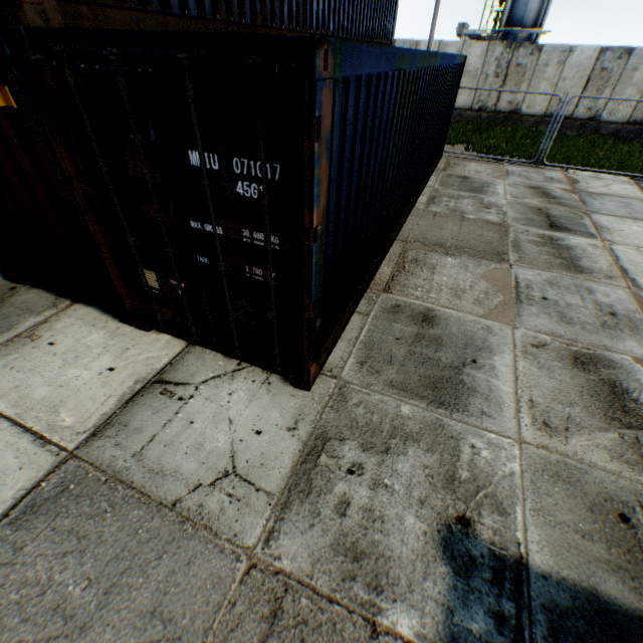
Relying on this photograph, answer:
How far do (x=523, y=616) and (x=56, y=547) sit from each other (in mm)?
3445

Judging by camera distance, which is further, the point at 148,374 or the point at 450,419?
the point at 148,374

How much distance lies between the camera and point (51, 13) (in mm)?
2625

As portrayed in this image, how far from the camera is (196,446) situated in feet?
10.2

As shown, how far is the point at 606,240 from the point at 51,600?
400 inches

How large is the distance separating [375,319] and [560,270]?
398 cm

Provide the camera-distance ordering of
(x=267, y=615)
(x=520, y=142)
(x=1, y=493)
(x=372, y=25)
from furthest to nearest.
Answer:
(x=520, y=142), (x=372, y=25), (x=1, y=493), (x=267, y=615)

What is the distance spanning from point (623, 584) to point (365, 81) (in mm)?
4408

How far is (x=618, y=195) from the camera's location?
9555 mm

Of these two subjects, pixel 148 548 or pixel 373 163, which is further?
pixel 373 163

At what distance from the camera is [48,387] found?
11.7 ft

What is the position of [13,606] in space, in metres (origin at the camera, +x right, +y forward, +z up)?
(-2.09, 2.18, -1.93)

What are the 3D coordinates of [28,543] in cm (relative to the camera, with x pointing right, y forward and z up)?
(-224, 246, -169)

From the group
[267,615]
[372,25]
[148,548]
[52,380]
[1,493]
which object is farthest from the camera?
[372,25]

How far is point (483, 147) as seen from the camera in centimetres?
1309

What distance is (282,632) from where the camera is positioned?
2.13 metres

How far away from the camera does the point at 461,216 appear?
7.84 m

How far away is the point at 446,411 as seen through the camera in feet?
11.5

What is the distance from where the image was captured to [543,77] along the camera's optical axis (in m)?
16.3

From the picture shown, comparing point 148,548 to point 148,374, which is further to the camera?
point 148,374

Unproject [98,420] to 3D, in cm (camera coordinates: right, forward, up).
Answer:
(-227, 328, -101)

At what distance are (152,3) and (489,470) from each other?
230 inches

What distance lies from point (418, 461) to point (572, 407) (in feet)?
6.57
